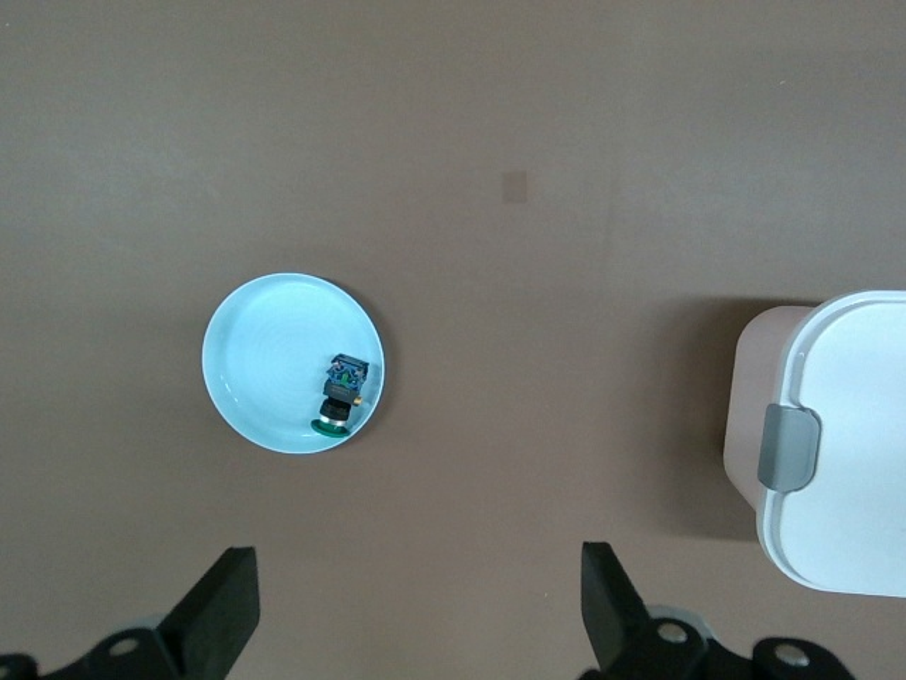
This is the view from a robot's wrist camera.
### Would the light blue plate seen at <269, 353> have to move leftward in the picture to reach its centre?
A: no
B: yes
A: no

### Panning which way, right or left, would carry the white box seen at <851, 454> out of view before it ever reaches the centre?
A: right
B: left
B: left

